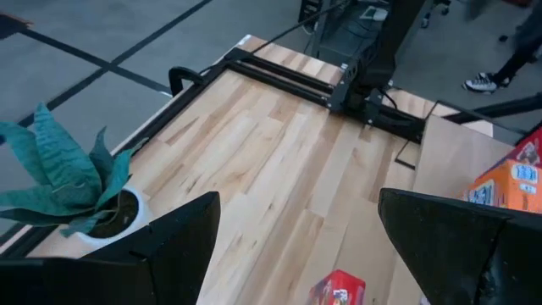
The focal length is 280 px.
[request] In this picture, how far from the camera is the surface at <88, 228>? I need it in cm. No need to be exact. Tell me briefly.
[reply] Seen from the camera, the surface at <88, 228> lies at a depth of 29 centimetres.
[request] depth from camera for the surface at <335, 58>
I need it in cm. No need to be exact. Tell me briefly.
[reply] Seen from the camera, the surface at <335, 58> lies at a depth of 216 centimetres.
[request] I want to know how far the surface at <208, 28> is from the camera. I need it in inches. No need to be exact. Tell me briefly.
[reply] In camera coordinates, the surface at <208, 28> has a depth of 100 inches.
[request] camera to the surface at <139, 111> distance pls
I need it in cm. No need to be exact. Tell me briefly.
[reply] The z-distance from the camera to the surface at <139, 111> is 180 centimetres.
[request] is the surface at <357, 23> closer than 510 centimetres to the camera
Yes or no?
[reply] yes
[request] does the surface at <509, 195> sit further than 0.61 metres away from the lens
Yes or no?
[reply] no
